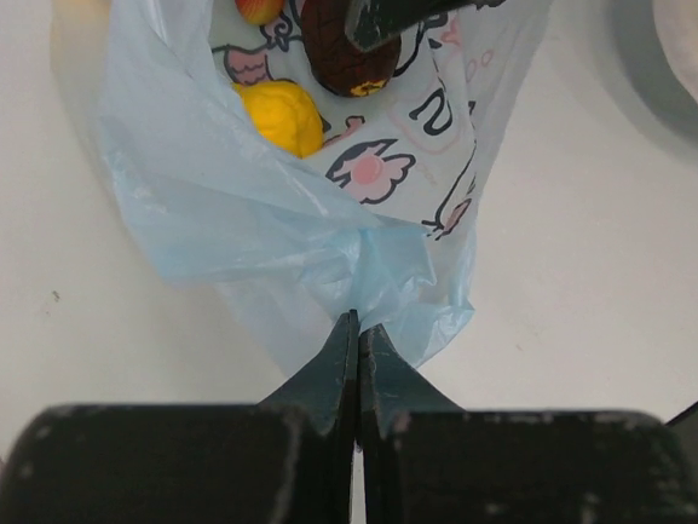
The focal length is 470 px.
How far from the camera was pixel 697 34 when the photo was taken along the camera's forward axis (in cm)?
28.2

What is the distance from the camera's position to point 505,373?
1.038ft

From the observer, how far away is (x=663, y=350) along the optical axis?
30.5 centimetres

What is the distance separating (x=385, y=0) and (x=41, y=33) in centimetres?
34.2

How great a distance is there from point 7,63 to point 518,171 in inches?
15.65

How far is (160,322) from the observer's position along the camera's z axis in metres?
0.348

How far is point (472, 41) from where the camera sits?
0.281 meters

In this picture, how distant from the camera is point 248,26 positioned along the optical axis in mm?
344

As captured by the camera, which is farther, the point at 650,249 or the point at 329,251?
the point at 650,249

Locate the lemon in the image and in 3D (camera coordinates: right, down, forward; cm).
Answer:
[282,114], at (-4.1, -9.1, 29.4)

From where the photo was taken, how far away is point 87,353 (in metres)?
0.353

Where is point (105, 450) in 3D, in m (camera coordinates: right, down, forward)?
(-0.017, 0.013, 0.033)

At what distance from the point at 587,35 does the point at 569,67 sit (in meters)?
0.025

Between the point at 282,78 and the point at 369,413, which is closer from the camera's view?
the point at 369,413

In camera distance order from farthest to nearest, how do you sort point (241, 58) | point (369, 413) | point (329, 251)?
point (241, 58), point (329, 251), point (369, 413)

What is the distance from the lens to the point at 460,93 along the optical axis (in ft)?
0.947

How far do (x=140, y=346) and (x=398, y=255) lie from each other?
0.272 meters

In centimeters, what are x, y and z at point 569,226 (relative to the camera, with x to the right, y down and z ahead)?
(15.0, -2.4, 31.7)
